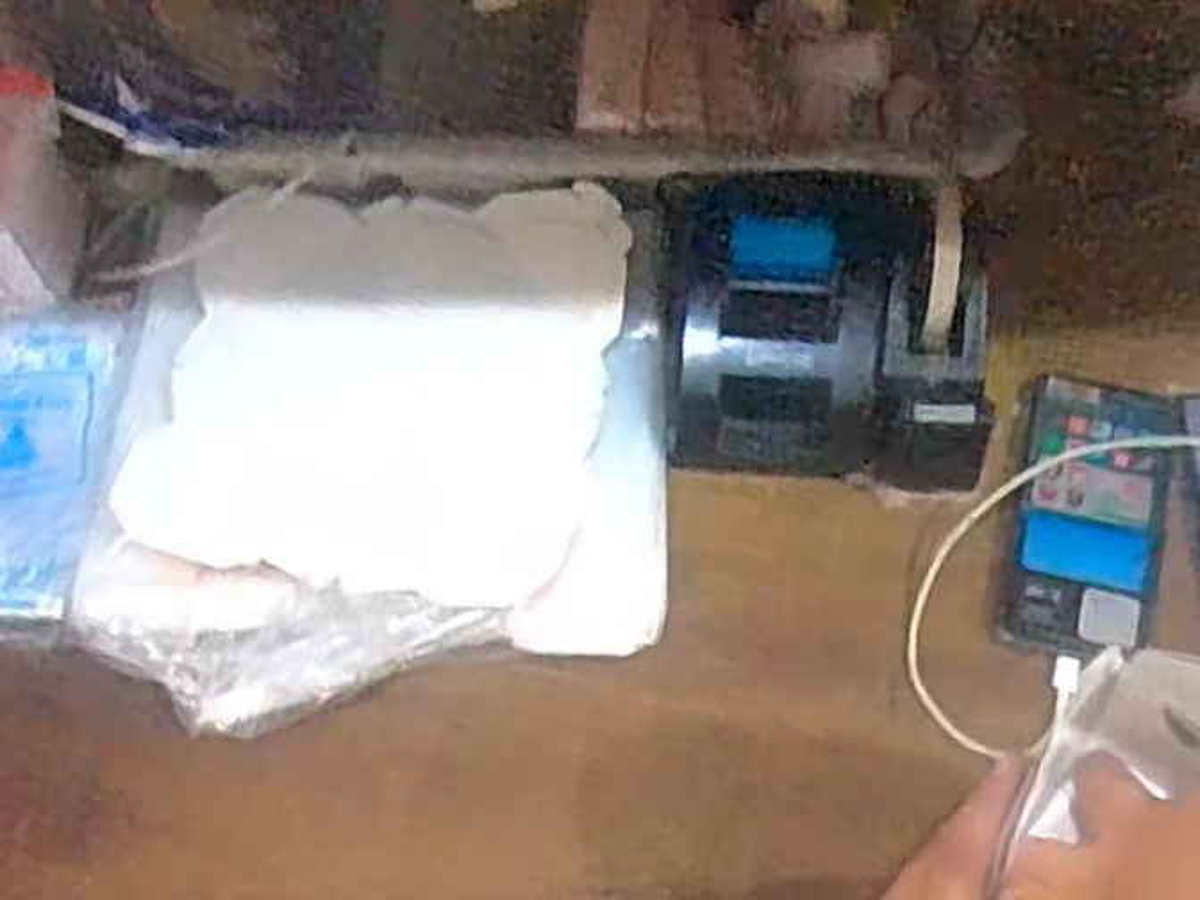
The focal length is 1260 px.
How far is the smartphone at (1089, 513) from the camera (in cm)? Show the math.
Opposite edges: (1108, 385), (1067, 653)
Physical size parallel to the image plane ≈ 14.8 cm
Size in the image = sqrt((1108 - 1067)^2 + (653 - 385)^2) = 271 px
Distance = focal length * physical size / size in the image = 1260 * 14.8 / 271 = 68.8 cm
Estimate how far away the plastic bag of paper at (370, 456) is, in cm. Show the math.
Opposite edges: (74, 578), (669, 574)
Physical size parallel to the image plane ≈ 33.4 cm
Size in the image = sqrt((669 - 74)^2 + (578 - 574)^2) = 595 px
Distance = focal length * physical size / size in the image = 1260 * 33.4 / 595 = 70.7 cm
